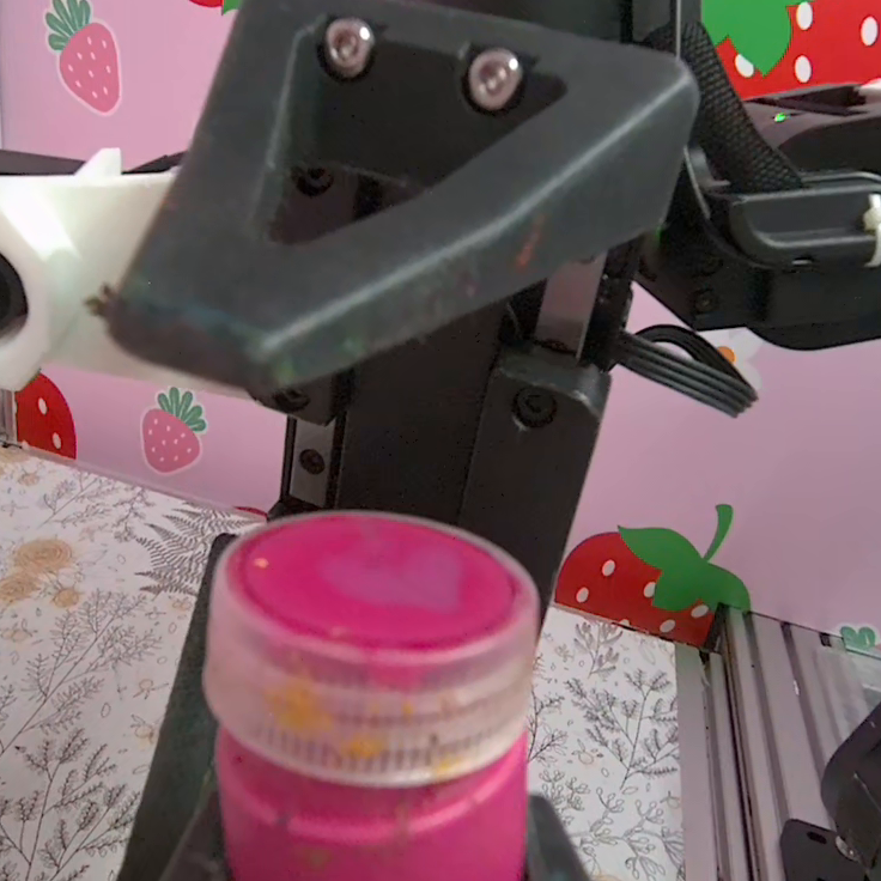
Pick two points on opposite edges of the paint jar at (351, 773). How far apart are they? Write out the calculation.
Actual size ≈ 2.9 cm
Edge pixels: (215, 766), (526, 784)
Apparent size = √((526 − 215)² + (784 − 766)²) = 312 px
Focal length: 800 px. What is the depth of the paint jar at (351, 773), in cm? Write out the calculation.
Depth = focal length × actual size / apparent size = 800 × 2.9 / 312 = 7.4 cm
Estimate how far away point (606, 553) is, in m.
0.656
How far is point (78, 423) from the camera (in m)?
0.783
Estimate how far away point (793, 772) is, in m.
0.498
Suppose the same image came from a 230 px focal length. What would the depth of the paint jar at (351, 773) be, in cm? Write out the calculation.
Depth = focal length × actual size / apparent size = 230 × 2.9 / 312 = 2.1 cm
